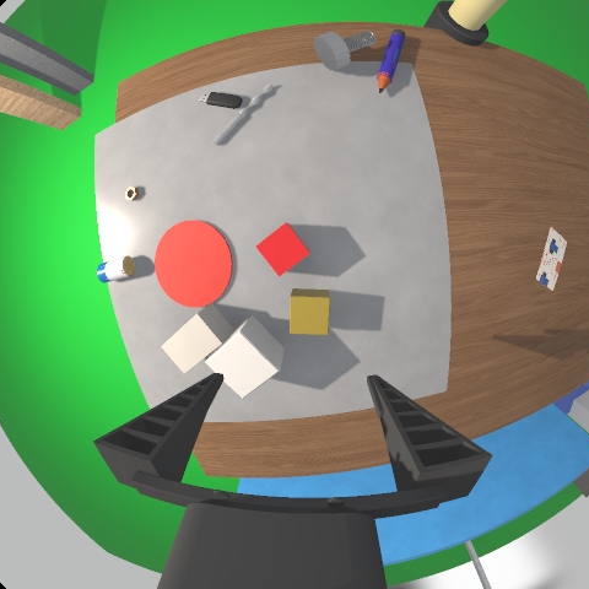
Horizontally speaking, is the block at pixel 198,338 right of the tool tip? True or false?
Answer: false
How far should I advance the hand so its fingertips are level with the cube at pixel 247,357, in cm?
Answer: 9.8 cm
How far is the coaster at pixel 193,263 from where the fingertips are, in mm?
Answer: 203 mm
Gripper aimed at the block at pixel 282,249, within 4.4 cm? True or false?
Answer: false
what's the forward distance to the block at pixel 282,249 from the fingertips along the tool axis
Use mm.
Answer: 122 mm
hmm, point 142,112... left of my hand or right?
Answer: left
